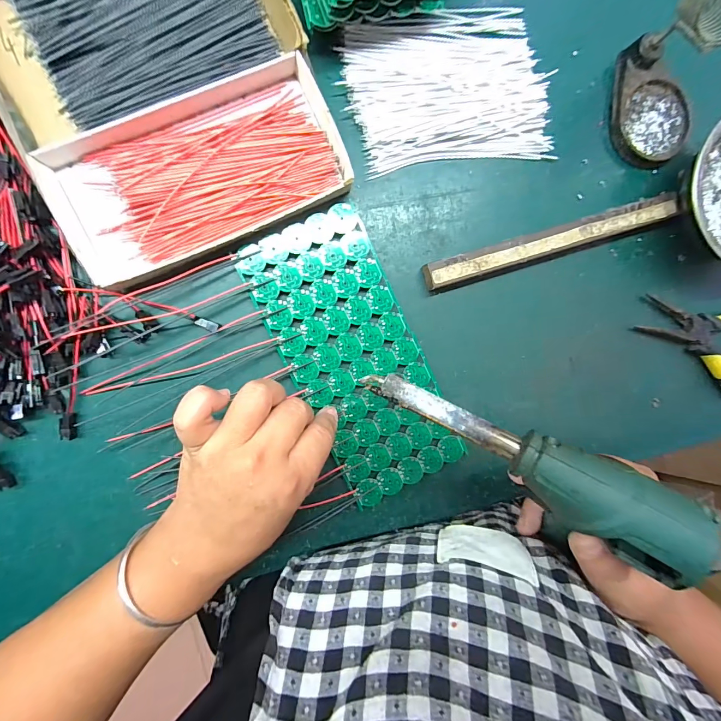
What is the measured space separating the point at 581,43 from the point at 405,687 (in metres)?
0.45

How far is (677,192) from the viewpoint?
0.965 ft

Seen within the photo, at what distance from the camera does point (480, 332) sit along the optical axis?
11.72 inches

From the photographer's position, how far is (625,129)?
0.29 m

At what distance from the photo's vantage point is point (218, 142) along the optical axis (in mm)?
248

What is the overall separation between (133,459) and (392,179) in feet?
0.94

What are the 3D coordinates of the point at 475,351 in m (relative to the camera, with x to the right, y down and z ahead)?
(0.096, -0.008, 0.300)

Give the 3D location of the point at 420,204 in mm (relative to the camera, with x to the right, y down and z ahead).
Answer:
(47, -123, 281)

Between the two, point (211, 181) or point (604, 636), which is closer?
point (604, 636)

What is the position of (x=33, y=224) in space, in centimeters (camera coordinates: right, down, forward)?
(-21.7, -9.1, 23.6)

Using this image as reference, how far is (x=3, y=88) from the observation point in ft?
0.75

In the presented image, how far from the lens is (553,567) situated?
0.22m

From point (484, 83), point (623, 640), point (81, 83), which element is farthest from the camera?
point (484, 83)

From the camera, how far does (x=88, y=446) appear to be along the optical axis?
0.26 m

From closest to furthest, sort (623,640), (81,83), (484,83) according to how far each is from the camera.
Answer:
(623,640), (81,83), (484,83)

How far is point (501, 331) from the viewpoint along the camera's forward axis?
0.982ft

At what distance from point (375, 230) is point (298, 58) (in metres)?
0.12

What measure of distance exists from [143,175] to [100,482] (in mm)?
217

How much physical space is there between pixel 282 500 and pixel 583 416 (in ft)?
0.87

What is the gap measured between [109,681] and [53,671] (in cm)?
2.8

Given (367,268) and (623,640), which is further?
(367,268)

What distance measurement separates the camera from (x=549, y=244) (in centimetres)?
28.2
